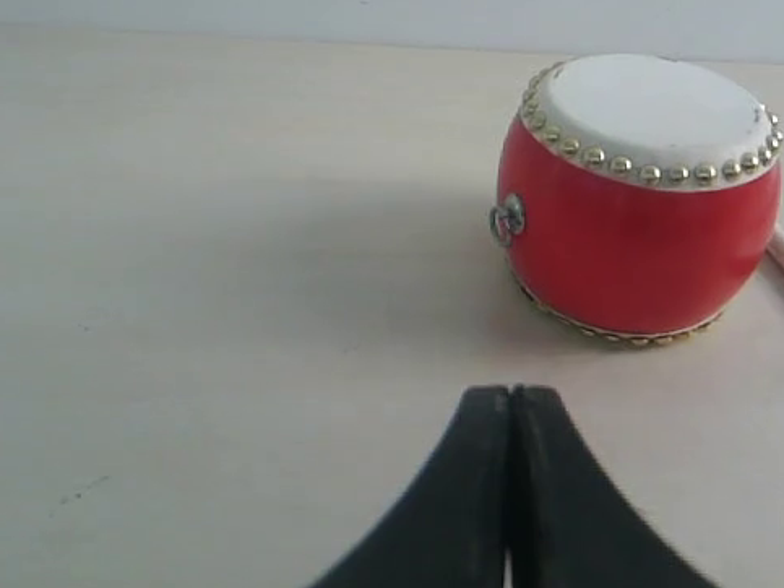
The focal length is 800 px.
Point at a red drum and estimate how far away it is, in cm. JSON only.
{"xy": [633, 218], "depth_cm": 34.5}
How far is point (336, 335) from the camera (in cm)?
38.8
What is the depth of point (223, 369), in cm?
36.4
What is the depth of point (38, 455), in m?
0.319
